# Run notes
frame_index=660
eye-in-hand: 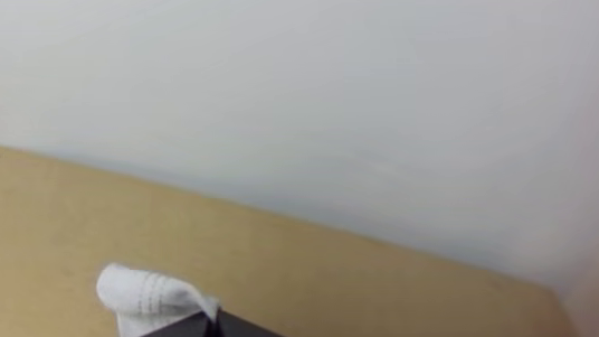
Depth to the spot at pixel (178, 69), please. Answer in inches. 17.2 inches
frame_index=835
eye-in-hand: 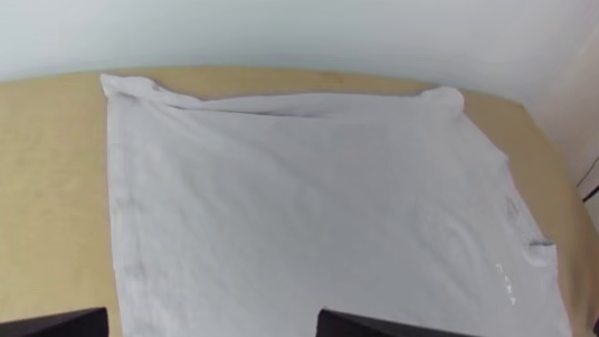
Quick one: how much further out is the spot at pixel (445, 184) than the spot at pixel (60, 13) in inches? 6.5 inches
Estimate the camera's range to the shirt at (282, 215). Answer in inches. 15.8 inches
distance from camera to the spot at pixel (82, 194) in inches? 13.2 inches
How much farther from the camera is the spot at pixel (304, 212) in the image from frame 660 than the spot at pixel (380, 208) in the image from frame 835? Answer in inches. 5.1 inches
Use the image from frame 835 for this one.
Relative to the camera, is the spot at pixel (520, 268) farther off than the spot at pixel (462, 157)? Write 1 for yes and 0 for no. 0
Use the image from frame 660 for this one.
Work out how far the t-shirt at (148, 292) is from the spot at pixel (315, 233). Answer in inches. 17.9 inches
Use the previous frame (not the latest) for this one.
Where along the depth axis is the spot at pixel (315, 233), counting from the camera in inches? 21.8 inches
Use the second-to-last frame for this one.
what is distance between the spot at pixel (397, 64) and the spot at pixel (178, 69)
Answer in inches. 10.9 inches
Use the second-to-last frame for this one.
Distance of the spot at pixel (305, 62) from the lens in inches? 18.3 inches
